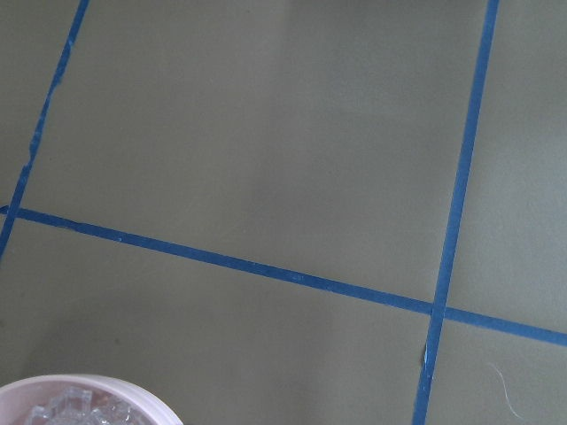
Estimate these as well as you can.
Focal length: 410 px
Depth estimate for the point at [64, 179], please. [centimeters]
39.1 cm.
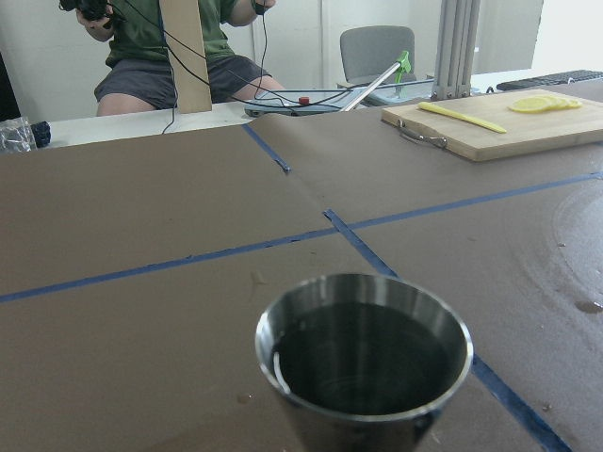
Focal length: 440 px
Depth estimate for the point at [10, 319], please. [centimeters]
29.5 cm.
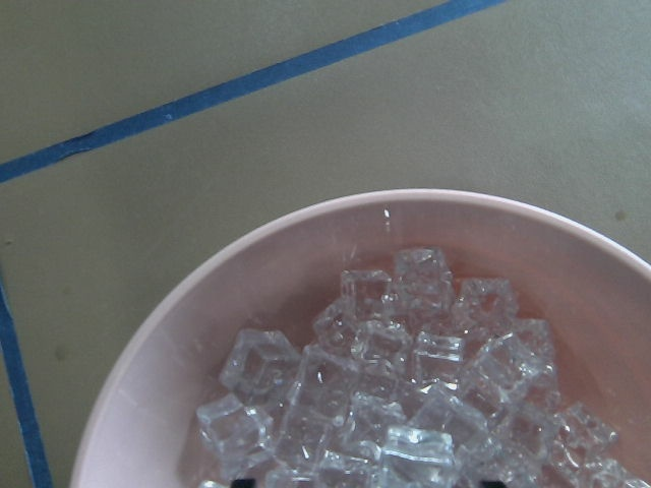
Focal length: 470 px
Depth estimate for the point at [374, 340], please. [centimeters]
19.0 cm.
